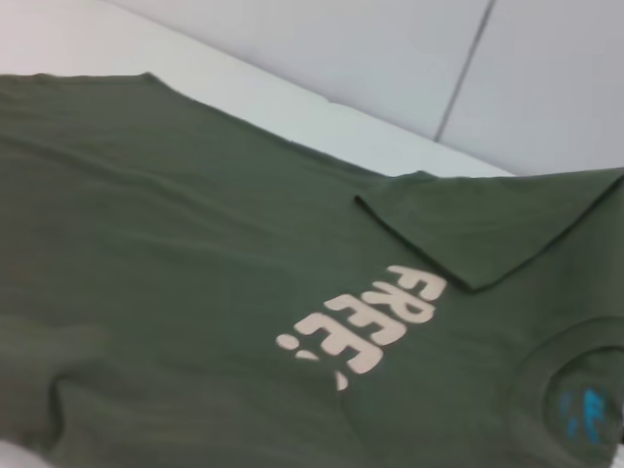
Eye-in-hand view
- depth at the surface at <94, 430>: 26.9 cm
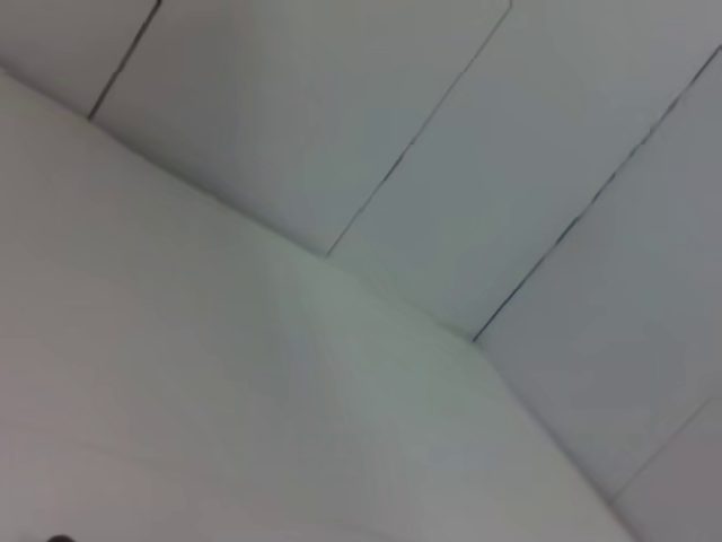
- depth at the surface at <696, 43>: 113.6 cm
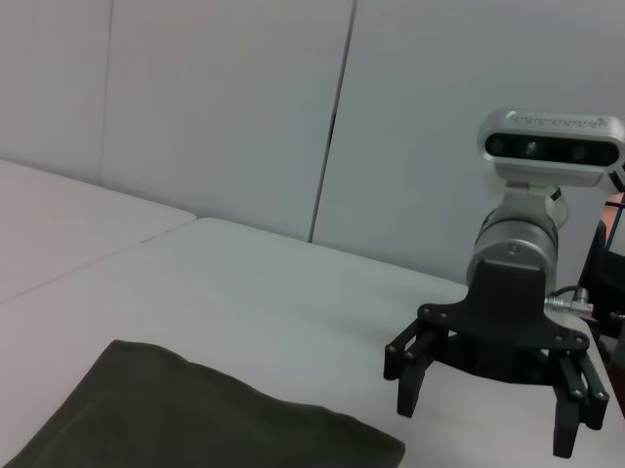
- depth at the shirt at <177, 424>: 44.4 cm
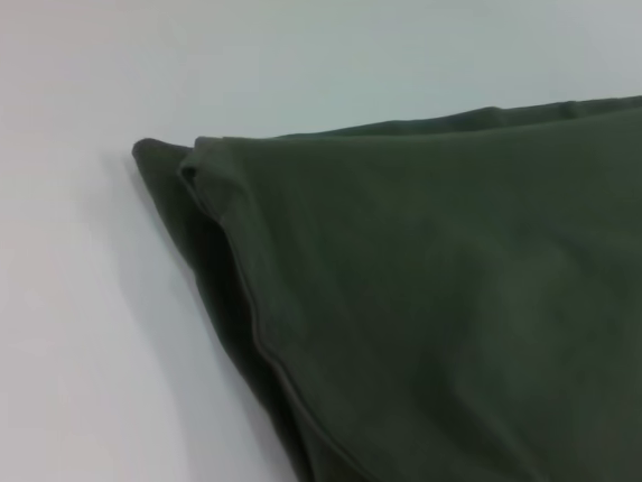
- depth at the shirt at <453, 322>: 26.8 cm
